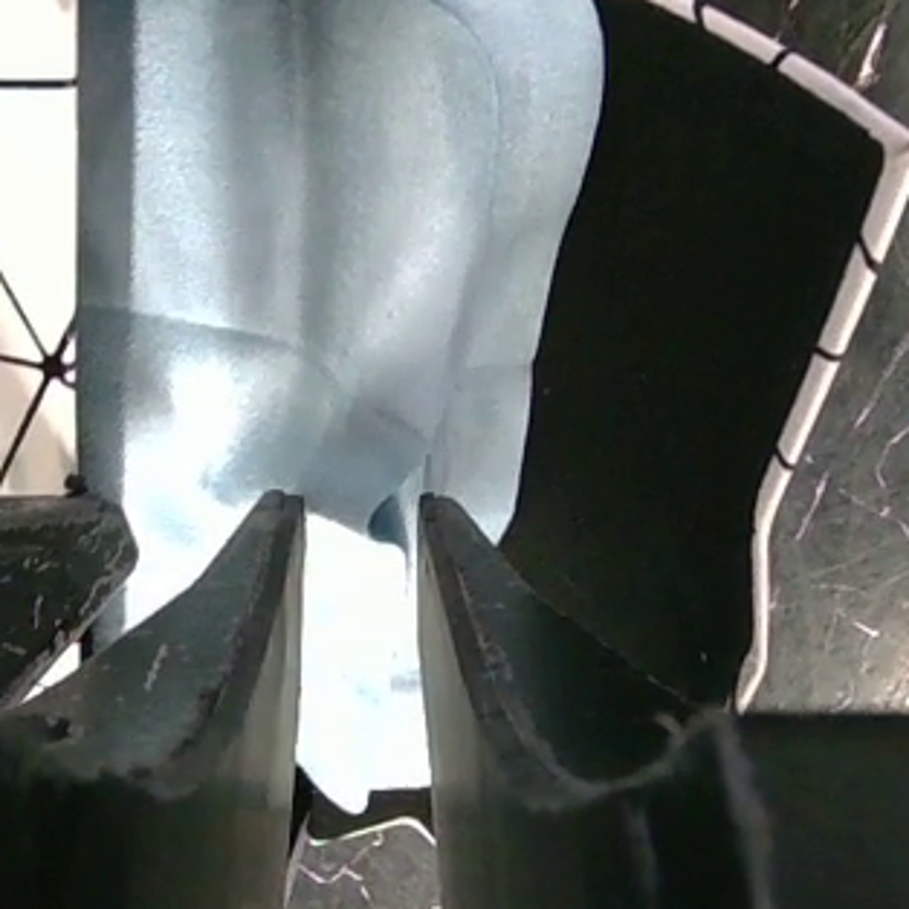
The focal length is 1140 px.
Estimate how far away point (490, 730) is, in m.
0.08
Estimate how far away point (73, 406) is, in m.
0.14
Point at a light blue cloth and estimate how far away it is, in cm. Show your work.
Pixel: (334, 160)
Opposite edges: (80, 373), (528, 385)
Apparent span = sqrt((528 - 80)**2 + (385 - 373)**2) = 448 px
Physical span ~ 5.5 cm
Distance from the camera = focal length * physical span / apparent span = 1140 * 5.5 / 448 = 14.0 cm
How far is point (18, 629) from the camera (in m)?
0.13
